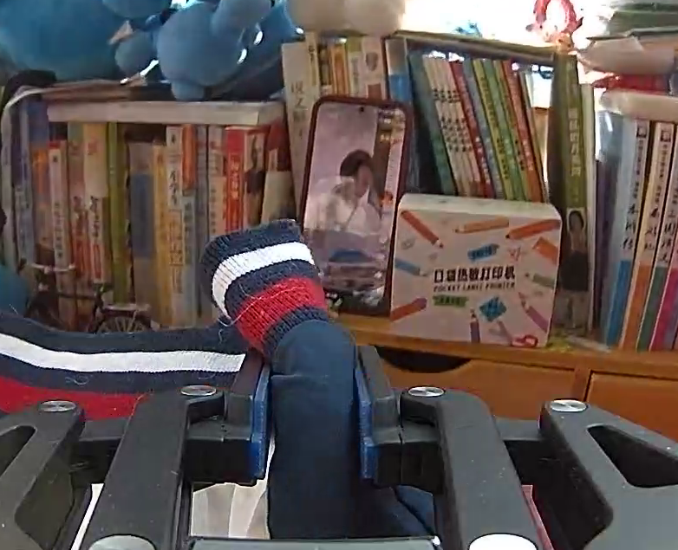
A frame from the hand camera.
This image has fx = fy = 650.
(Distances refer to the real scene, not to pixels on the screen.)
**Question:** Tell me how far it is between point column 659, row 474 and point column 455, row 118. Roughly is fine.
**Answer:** 44cm

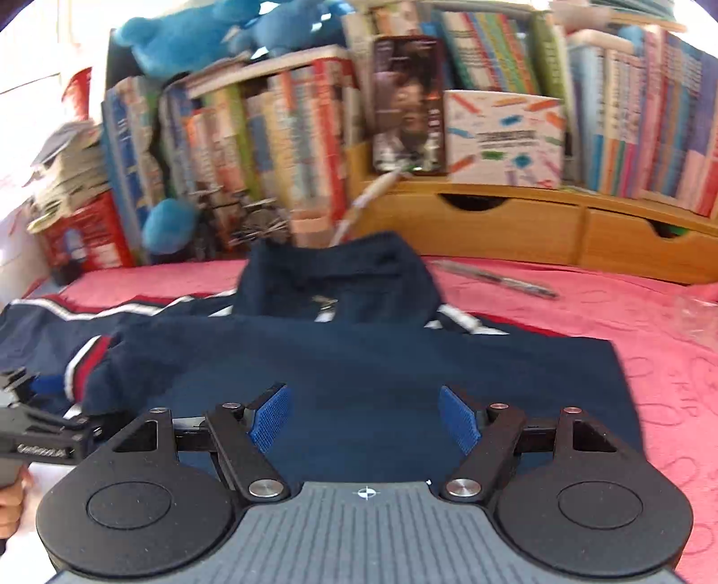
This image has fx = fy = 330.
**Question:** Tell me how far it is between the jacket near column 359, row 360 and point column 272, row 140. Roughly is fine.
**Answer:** 31cm

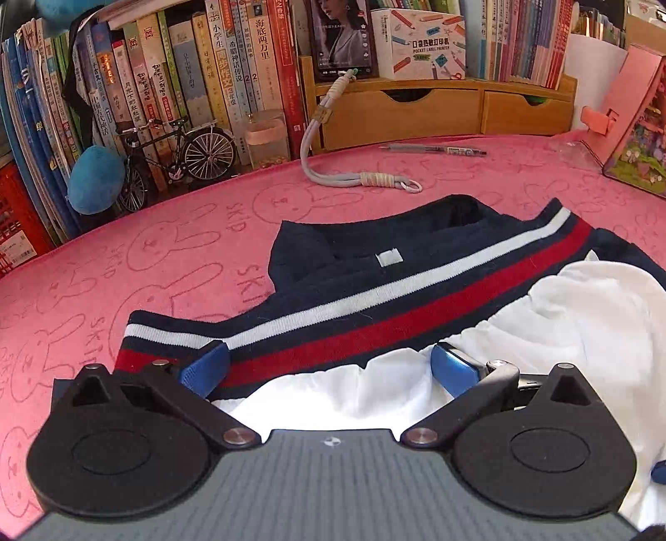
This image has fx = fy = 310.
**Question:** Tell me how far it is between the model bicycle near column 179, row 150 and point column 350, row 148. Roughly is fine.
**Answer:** 21cm

